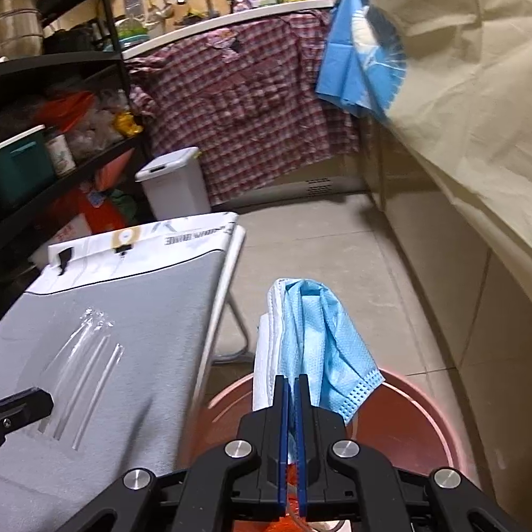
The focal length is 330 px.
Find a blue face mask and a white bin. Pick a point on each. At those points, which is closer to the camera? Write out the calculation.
Blue face mask: pixel (321, 343), depth ≈ 15.0 cm
White bin: pixel (173, 183), depth ≈ 100.5 cm
Compare the depths: 15.0 < 100.5
Closer to the camera: blue face mask
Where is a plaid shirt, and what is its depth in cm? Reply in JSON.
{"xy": [232, 92], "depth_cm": 98.1}
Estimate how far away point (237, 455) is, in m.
0.076
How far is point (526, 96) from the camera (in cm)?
13.0
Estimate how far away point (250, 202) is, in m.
1.312
